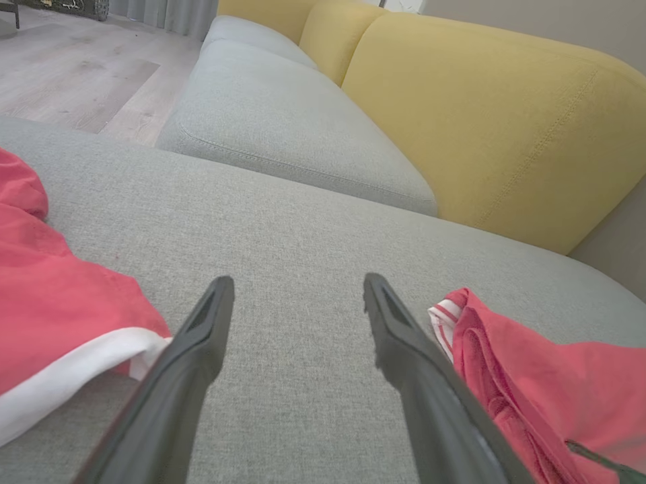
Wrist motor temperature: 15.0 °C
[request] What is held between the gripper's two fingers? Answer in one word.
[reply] Nothing
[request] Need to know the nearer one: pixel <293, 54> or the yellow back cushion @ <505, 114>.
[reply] the yellow back cushion @ <505, 114>
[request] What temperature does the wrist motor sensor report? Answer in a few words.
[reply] 15.0 °C
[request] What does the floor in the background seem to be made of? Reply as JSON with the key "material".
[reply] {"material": "wood"}
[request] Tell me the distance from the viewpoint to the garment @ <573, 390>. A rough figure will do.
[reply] 21cm from the camera.
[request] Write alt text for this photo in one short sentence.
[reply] A gripper's two dark fingers reach over a grey sofa with yellow backrests and red fabric on either side.
